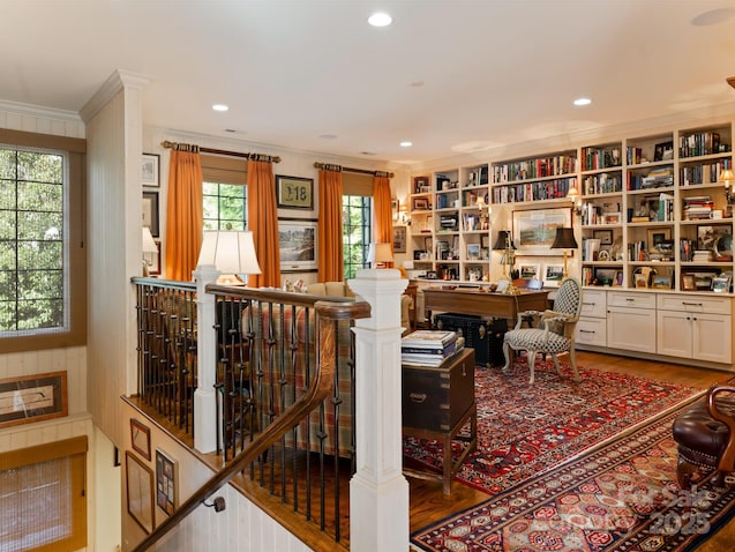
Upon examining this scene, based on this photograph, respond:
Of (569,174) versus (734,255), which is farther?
(569,174)

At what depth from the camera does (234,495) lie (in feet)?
8.14

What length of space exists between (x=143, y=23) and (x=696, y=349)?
6.02 meters

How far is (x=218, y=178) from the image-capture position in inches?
250

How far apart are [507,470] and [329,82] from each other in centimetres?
346

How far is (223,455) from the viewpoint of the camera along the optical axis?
2.77 meters

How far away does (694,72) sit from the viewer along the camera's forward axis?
13.8 feet

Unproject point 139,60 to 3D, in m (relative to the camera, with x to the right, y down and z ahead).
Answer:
(-1.80, -1.70, 3.81)

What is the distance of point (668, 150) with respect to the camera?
5.68 m

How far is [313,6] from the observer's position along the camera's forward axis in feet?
9.87

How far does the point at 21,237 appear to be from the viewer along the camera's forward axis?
4746mm

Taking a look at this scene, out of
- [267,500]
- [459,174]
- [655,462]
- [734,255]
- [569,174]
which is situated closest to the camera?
[267,500]

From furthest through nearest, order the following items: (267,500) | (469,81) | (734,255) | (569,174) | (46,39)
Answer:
(569,174), (734,255), (469,81), (46,39), (267,500)

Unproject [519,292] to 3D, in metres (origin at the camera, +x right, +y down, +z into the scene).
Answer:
(1.68, 0.18, 5.30)

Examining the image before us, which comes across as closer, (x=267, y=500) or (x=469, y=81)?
(x=267, y=500)

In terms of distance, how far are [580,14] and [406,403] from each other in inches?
107

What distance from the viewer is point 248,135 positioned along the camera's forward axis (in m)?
6.25

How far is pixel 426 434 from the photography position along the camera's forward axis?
2587 mm

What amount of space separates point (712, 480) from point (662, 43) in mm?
3038

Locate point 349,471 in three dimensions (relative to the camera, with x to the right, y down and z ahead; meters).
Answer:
(-0.10, 1.09, 2.69)

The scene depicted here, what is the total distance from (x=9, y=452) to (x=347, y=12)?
4.91 metres

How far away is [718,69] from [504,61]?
193cm

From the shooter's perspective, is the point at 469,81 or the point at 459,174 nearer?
the point at 469,81
